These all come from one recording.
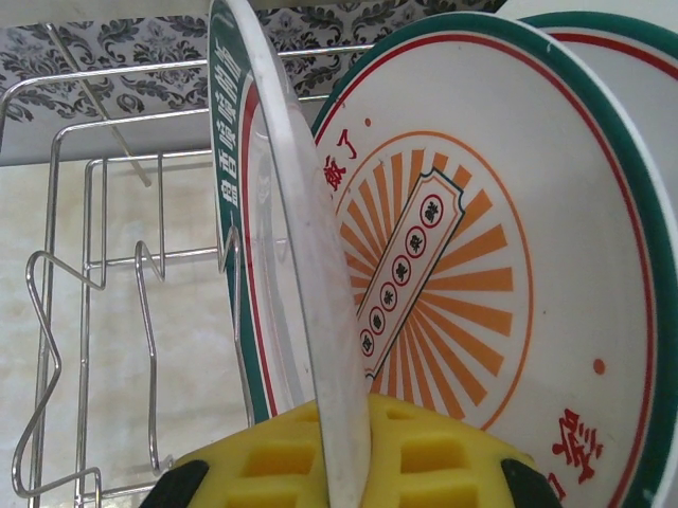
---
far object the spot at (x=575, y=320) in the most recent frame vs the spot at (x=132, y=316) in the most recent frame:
The spot at (x=132, y=316) in the most recent frame
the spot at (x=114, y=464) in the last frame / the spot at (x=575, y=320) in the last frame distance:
22.3 centimeters
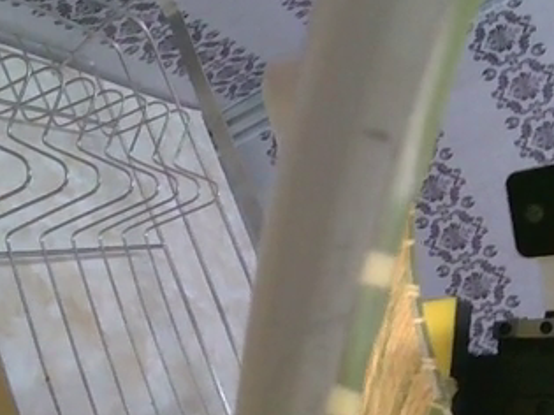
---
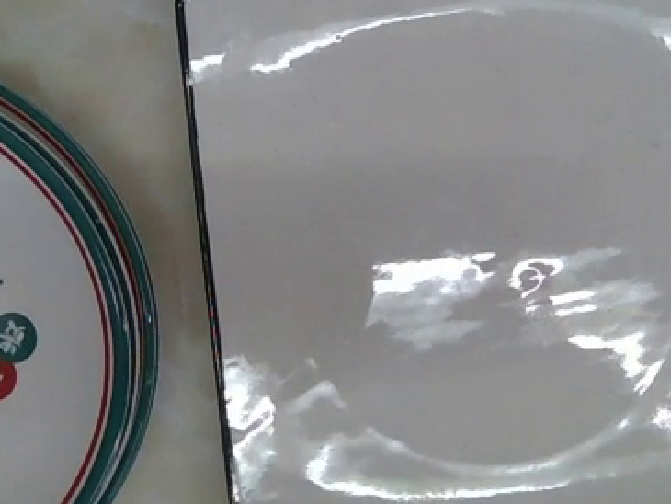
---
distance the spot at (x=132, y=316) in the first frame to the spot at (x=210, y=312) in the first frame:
4.4 centimeters
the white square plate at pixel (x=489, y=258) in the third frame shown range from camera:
28.0 centimeters
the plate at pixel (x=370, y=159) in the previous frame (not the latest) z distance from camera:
4.5 centimeters
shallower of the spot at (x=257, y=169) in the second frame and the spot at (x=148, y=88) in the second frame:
The spot at (x=148, y=88) in the second frame
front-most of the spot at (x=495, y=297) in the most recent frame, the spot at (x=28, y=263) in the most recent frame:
The spot at (x=28, y=263) in the most recent frame
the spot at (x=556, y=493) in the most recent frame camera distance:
29.0 centimeters
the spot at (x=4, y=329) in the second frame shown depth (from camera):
40.4 centimeters
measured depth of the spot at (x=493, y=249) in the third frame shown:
28.0 centimeters
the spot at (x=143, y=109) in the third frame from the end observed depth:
23.3 centimeters
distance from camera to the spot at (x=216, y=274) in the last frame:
26.2 centimeters
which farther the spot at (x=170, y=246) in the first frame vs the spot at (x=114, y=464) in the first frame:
The spot at (x=170, y=246) in the first frame
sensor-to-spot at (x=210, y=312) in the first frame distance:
23.5 centimeters
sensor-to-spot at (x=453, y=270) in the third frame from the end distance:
13.0 centimeters
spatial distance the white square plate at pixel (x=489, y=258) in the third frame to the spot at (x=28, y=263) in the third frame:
16.5 centimeters
